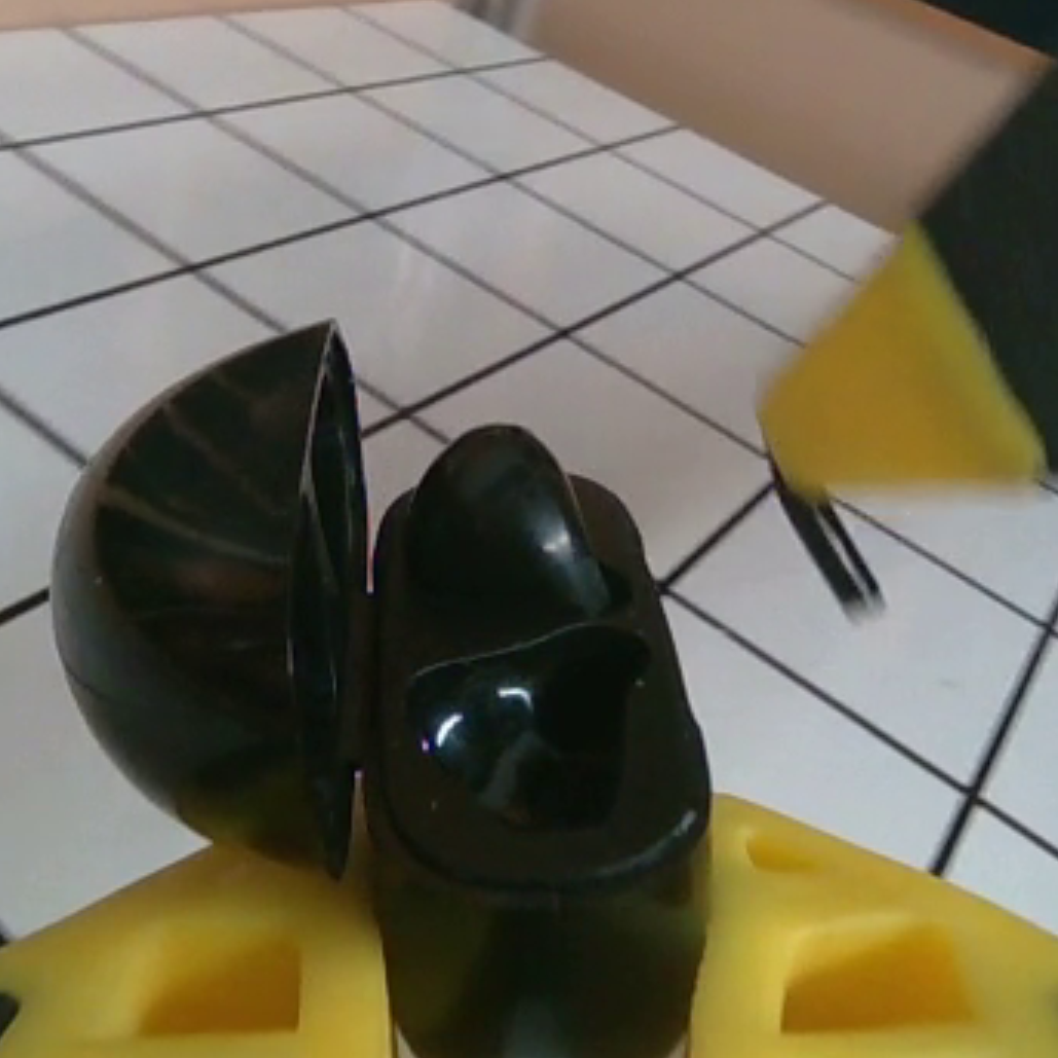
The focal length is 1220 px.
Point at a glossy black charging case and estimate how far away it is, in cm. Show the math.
Location: (491, 692)
Edge pixels: (142, 413), (698, 956)
Size in the image = √((698 − 142)² + (956 − 413)²) = 777 px
Real size ≈ 4.5 cm
Distance = focal length × real size / size in the image = 1220 × 4.5 / 777 = 7.1 cm
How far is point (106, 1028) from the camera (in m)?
0.061
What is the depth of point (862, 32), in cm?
72.4
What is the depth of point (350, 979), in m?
0.063
